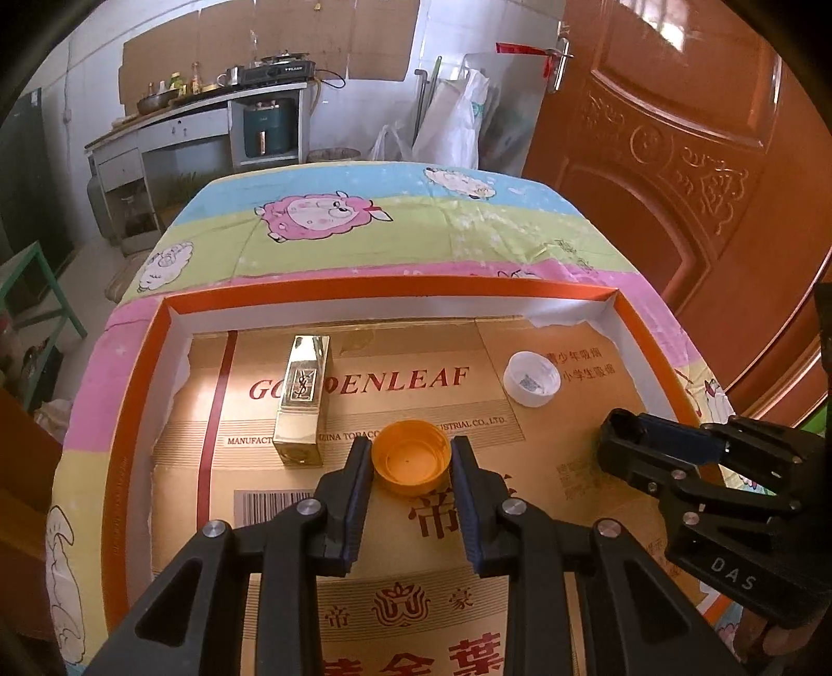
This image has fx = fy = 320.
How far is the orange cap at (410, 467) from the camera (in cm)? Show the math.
Real span: about 3.2 cm
Opposite edges: (410, 419), (410, 498)
Span in pixels = 498 - 419 = 79 px
Distance from the camera = focal length * real span / span in pixels = 320 * 3.2 / 79 = 13.0 cm
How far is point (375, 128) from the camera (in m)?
1.456
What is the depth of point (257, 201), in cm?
28.7
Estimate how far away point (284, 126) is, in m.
1.089
